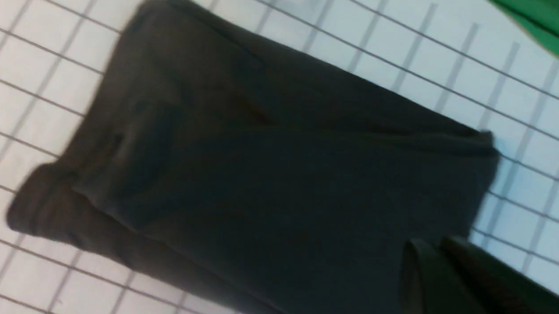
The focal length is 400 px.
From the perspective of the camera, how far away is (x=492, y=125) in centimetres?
37.7

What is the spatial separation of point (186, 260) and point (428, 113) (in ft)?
0.814

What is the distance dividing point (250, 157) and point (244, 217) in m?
0.051

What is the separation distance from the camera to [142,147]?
32.1cm

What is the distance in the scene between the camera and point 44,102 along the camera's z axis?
336 mm

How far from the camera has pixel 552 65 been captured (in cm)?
39.2

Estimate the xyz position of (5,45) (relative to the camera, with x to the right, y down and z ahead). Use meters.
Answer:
(-0.223, -0.091, 0.335)

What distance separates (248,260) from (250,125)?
0.367 feet

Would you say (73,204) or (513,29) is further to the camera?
(513,29)

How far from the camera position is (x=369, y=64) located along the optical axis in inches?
14.65

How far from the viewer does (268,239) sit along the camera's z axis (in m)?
0.332

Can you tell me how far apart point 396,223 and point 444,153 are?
0.259 feet

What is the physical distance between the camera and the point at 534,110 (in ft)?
1.259

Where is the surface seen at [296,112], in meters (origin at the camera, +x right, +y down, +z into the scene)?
(0.015, -0.039, 0.353)

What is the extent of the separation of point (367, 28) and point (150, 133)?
0.217 meters

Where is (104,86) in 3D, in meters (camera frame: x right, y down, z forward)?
(-0.141, -0.057, 0.331)

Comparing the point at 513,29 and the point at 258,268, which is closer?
the point at 258,268

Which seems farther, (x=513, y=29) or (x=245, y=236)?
(x=513, y=29)

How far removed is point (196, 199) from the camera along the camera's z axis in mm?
328

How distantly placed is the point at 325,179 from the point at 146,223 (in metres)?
0.149

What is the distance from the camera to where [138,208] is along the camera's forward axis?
317 mm
